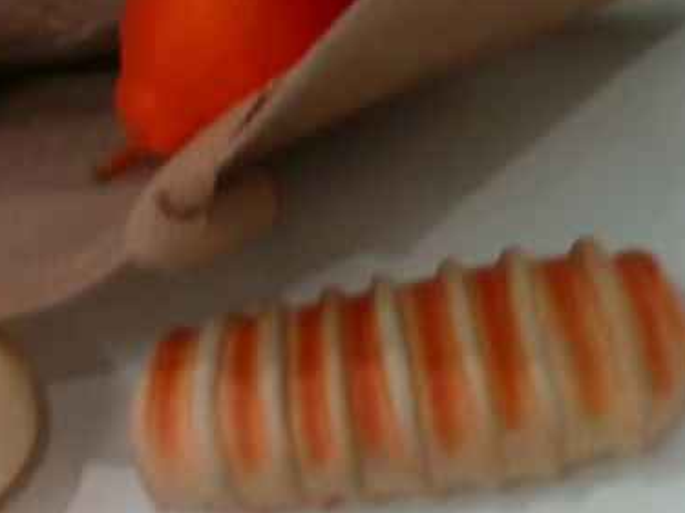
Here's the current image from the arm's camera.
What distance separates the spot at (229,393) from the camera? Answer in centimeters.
26.6
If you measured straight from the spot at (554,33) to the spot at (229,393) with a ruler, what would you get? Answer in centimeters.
17.3
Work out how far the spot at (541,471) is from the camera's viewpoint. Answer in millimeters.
262
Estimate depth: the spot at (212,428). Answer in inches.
10.3
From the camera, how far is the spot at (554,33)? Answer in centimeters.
36.3
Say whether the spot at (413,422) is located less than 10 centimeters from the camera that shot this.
Nope.
